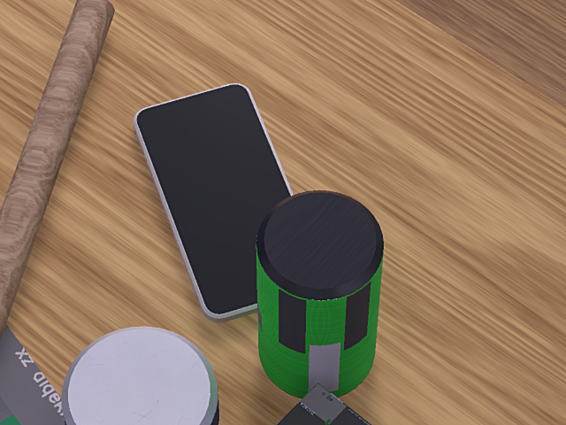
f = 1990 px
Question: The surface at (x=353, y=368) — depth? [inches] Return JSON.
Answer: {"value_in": 42.8}

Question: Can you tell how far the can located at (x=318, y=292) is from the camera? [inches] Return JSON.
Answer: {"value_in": 39.8}

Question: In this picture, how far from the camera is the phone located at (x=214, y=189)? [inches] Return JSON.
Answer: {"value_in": 46.3}

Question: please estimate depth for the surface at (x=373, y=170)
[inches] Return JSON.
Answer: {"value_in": 47.0}

